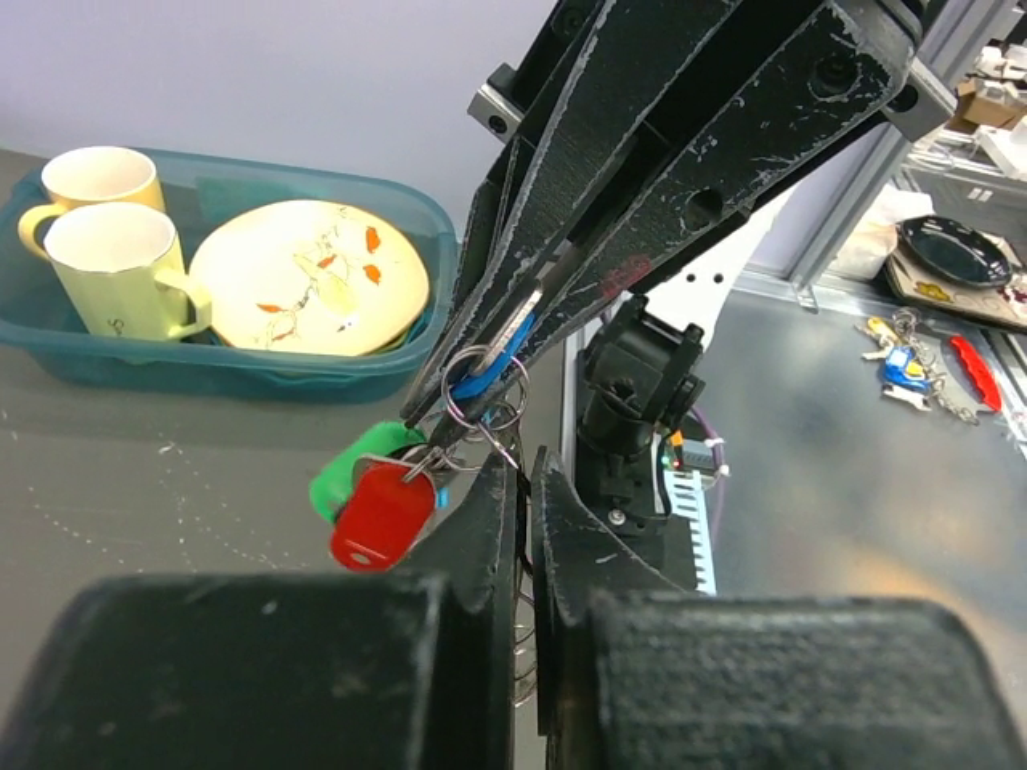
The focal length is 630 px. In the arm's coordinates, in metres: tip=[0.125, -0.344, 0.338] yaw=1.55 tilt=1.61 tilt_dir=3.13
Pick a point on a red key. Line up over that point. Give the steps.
Red key: pixel (387, 512)
Spot straight below the gripper: (439, 765)
Offset right in the image ≈ -0.031 m
Offset up in the image ≈ -0.009 m, after correcting for the viewing angle (in raw pixels, the point is above the landing spot)
Image right, in the arm's axes = (cos(yaw), sin(yaw)) = (cos(1.55), sin(1.55)) = (0.021, 1.000)
Image up, in the arm's axes = (-sin(yaw), cos(yaw)) = (-1.000, 0.021)
Move = offset right * image right + offset up * image up = -0.031 * (0.021, 1.000) + (-0.009) * (-1.000, 0.021) = (0.008, -0.031) m
New position = tip + move = (0.125, -0.344) + (0.008, -0.031) = (0.133, -0.375) m
Length of the move = sqrt(0.008^2 + (-0.031)^2) = 0.032 m
Lined up already (within 0.02 m)? 0.032 >= 0.02, so no
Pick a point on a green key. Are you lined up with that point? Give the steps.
Green key: pixel (387, 437)
Spot straight below the gripper: (439, 765)
Offset right in the image ≈ -0.033 m
Offset up in the image ≈ 0.007 m
Image right, in the arm's axes = (cos(yaw), sin(yaw)) = (cos(1.55), sin(1.55)) = (0.021, 1.000)
Image up, in the arm's axes = (-sin(yaw), cos(yaw)) = (-1.000, 0.021)
Move = offset right * image right + offset up * image up = -0.033 * (0.021, 1.000) + 0.007 * (-1.000, 0.021) = (-0.008, -0.033) m
New position = tip + move = (0.125, -0.344) + (-0.008, -0.033) = (0.117, -0.377) m
Length of the move = sqrt((-0.008)^2 + (-0.033)^2) = 0.034 m
Lined up (within 0.02 m)? 0.034 >= 0.02, so no
